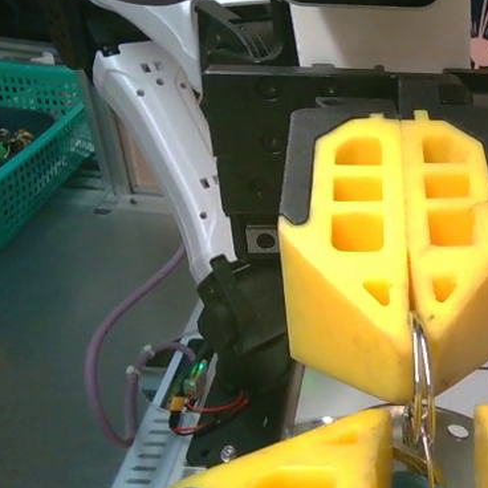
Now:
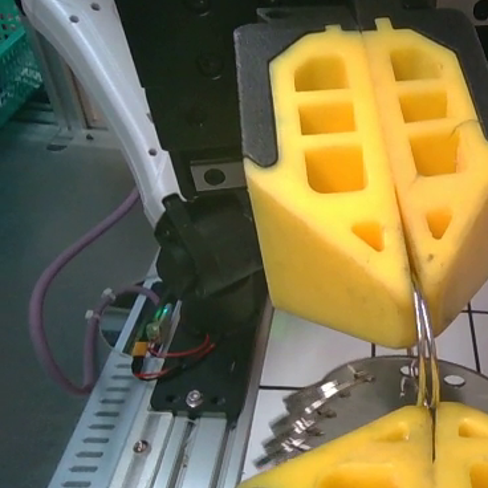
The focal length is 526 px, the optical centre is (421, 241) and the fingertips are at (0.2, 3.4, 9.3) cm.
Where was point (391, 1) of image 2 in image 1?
[431, 97]
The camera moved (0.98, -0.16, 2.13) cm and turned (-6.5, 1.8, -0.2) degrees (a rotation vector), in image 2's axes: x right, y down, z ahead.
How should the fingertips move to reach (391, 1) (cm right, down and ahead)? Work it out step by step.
In image 1: (431, 97)
Lens distortion: small
With the camera's turn undone = (431, 97) rotated by (6.5, -1.8, 0.2) degrees = (415, 31)
Shift in y = 31 − 1 = 30 px
Pixels from centre = 31 − 241 = -210 px
Depth = (focal length × move down − pixels from centre × move ahead) ÷ shift = (526 × (-0.16) − (-210) × 2.13) ÷ 30 = (-84.16 − (-447.3)) ÷ 30 = 363.14 ÷ 30 = 12.1 cm
Right of the camera = (x − centre x) × depth ÷ focal length = (391 − 421) × 12.1 ÷ 526 = -0.7 cm
Down from the camera = (y − centre y) × depth ÷ focal length = (1 − 241) × 12.1 ÷ 526 = -5.5 cm
Offset = (right, down, depth) − fingertips = (-0.7, -5.5, 12.1) − (0.2, 3.4, 9.3) = (-0.9, -8.9, 2.8) cm
Would the fingertips close on that exact spot? no
